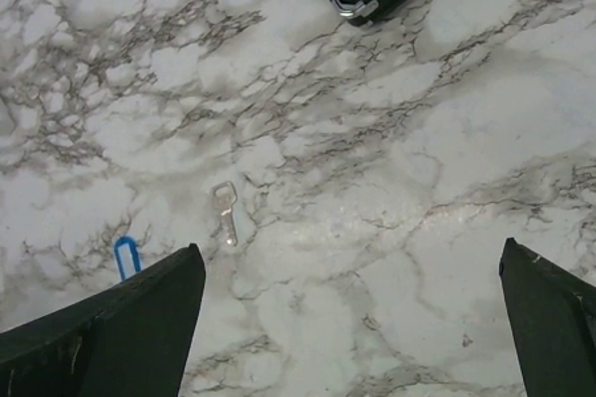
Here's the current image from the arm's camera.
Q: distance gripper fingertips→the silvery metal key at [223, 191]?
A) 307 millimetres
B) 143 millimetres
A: A
